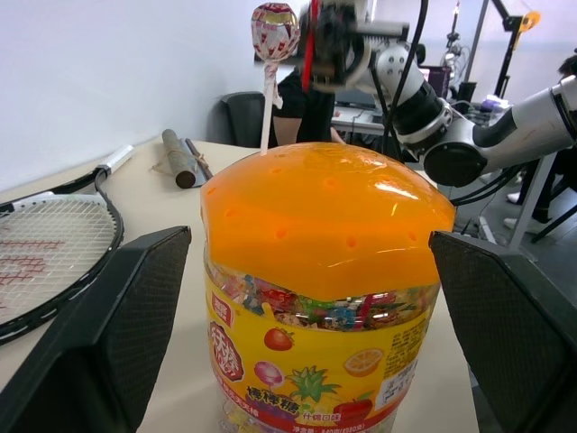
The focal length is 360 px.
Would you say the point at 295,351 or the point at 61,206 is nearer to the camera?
the point at 295,351

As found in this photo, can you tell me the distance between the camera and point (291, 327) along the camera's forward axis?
0.14m

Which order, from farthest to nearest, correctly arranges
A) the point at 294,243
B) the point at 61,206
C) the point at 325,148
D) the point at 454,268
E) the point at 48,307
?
the point at 61,206 → the point at 48,307 → the point at 325,148 → the point at 294,243 → the point at 454,268

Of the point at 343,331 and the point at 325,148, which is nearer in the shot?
the point at 343,331

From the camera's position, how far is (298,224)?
142mm

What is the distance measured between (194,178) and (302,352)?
569mm

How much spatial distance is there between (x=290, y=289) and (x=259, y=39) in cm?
12.2

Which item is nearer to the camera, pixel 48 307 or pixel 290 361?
pixel 290 361

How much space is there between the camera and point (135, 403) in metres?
0.07

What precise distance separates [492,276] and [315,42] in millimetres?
290

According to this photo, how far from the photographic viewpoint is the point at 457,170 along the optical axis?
407 millimetres

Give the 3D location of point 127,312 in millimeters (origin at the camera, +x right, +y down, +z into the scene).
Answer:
(-28, 17, 63)

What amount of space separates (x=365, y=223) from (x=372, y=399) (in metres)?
0.09

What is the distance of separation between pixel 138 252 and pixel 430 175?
412 millimetres

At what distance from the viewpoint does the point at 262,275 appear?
143 mm

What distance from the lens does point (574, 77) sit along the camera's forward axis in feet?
1.13

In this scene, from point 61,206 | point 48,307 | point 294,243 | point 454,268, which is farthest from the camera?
point 61,206

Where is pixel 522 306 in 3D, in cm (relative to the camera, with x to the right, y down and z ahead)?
(4.3, 1.6, 6.5)

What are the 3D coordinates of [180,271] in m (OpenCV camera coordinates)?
(-0.028, 0.014, 0.097)

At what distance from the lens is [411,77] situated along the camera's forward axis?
0.37 metres

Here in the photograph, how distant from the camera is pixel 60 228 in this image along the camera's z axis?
1.656ft

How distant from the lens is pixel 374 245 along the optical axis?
0.445 ft

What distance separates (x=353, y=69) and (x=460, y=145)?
0.491ft
